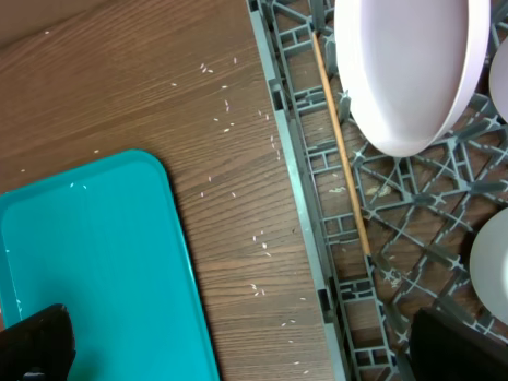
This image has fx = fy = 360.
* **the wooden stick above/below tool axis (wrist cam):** 7 centimetres up.
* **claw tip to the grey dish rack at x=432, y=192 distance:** 33 centimetres.
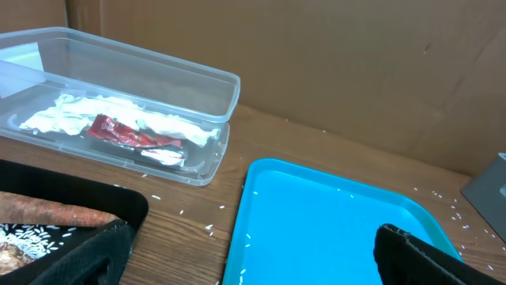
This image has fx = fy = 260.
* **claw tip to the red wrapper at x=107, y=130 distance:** 31 centimetres.
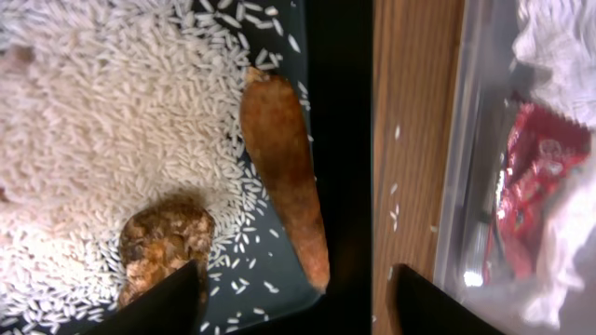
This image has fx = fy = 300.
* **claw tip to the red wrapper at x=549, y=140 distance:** 14 centimetres.
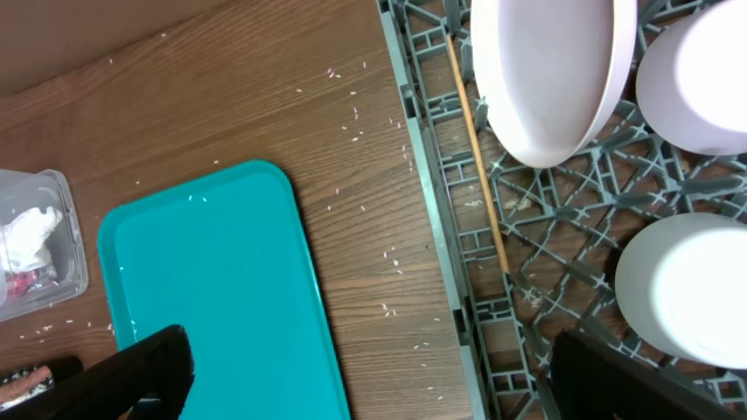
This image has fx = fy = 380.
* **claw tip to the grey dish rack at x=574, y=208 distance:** 33 centimetres.
